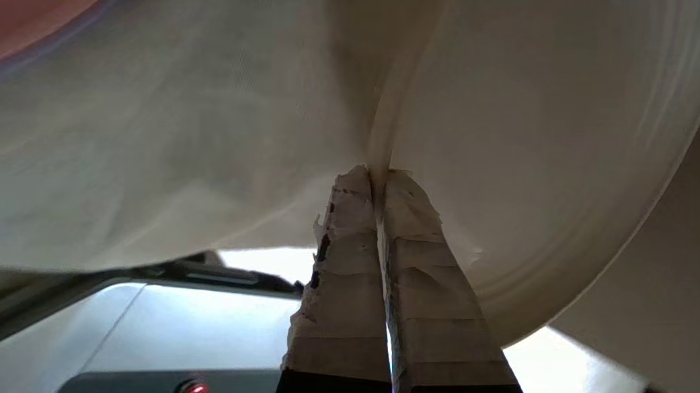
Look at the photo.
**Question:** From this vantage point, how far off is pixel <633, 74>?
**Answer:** approx. 20.5cm

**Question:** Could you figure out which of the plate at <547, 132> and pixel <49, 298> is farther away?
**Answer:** pixel <49, 298>

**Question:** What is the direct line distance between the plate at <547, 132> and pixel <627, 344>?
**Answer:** approx. 14.7cm

